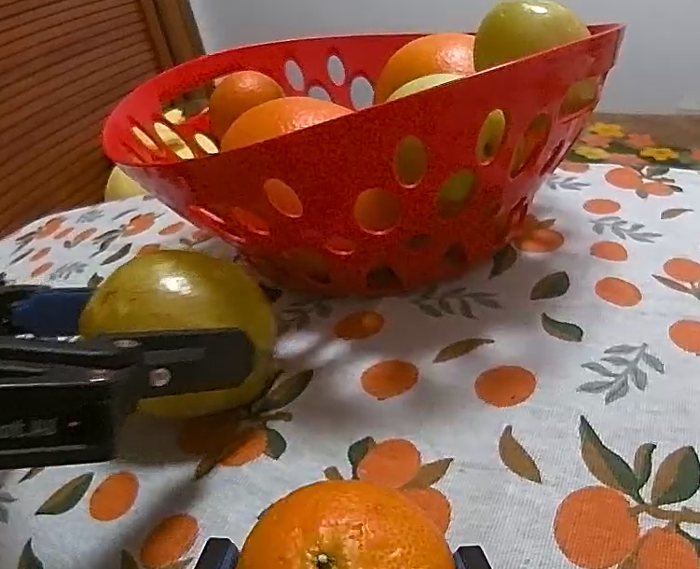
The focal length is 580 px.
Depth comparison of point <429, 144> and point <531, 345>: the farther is point <531, 345>.
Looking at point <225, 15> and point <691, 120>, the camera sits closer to point <691, 120>.
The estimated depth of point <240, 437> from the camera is 19.1 centimeters.
